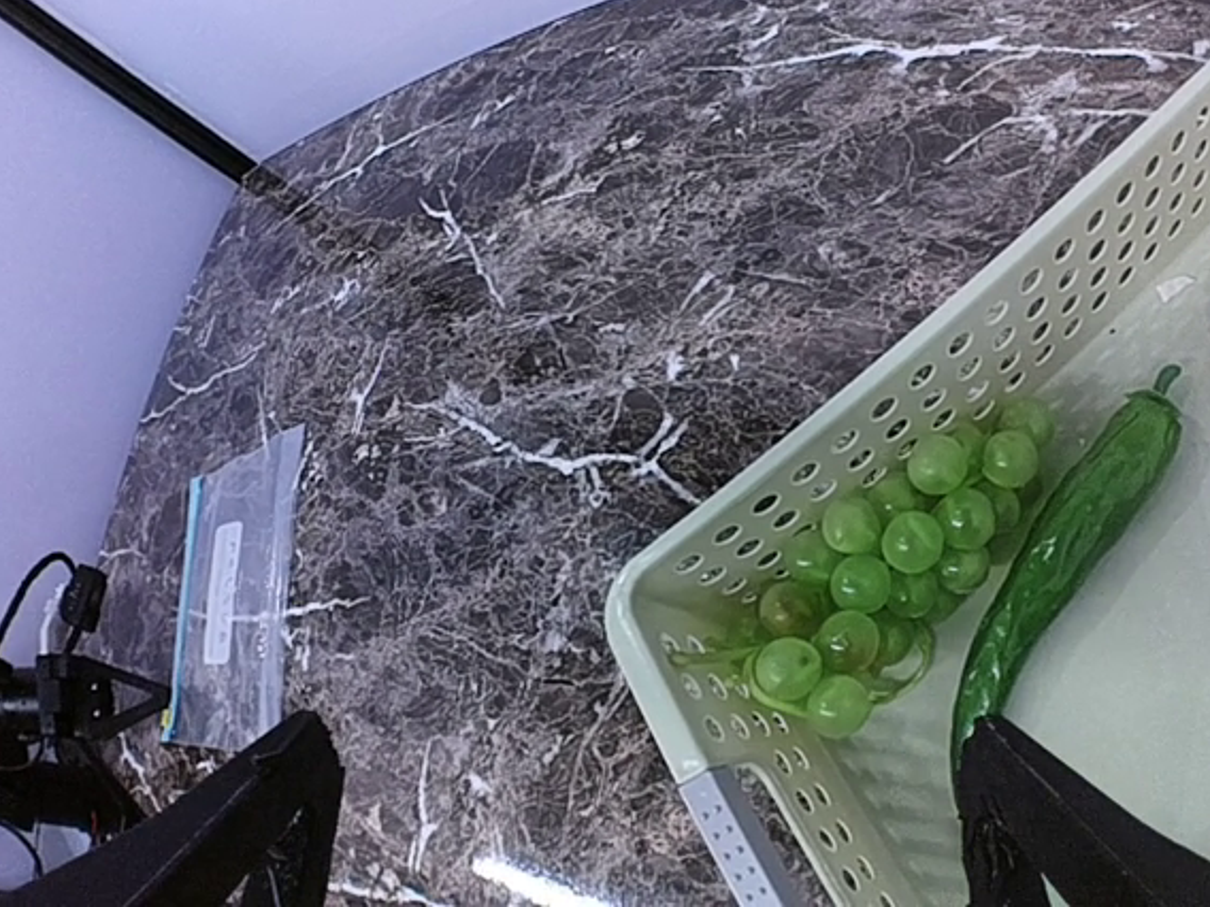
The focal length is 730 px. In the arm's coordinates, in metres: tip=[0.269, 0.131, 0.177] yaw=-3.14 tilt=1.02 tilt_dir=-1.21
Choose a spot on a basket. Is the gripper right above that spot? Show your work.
Basket: at (1189, 682)
Where the gripper would land: (891, 741)
Error right in the picture ≈ 0.104 m
Error up in the picture ≈ 0.003 m
Picture right, in the arm's axes = (cos(yaw), sin(yaw)) = (cos(-3.14), sin(-3.14)) = (-1.000, -0.002)
Picture up, in the arm's axes = (-sin(yaw), cos(yaw)) = (0.002, -1.000)
Move = error right * picture right + error up * picture up = 0.104 * (-1.000, -0.002) + 0.003 * (0.002, -1.000) = (-0.104, -0.003) m
Goal = tip + move = (0.269, 0.131) + (-0.104, -0.003) = (0.165, 0.128) m
Distance to move = sqrt((-0.104)^2 + (-0.003)^2) = 0.104 m
Lined up (within 0.02 m)? 0.104 >= 0.02, so no
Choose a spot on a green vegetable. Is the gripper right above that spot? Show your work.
Green vegetable: at (1100, 497)
Where the gripper would land: (891, 741)
Error right in the picture ≈ 0.081 m
Error up in the picture ≈ 0.064 m
Picture right, in the arm's axes = (cos(yaw), sin(yaw)) = (cos(-3.14), sin(-3.14)) = (-1.000, -0.002)
Picture up, in the arm's axes = (-sin(yaw), cos(yaw)) = (0.002, -1.000)
Move = error right * picture right + error up * picture up = 0.081 * (-1.000, -0.002) + 0.064 * (0.002, -1.000) = (-0.081, -0.064) m
Goal = tip + move = (0.269, 0.131) + (-0.081, -0.064) = (0.188, 0.067) m
Distance to move = sqrt((-0.081)^2 + (-0.064)^2) = 0.103 m
Lined up (within 0.02 m)? 0.103 >= 0.02, so no
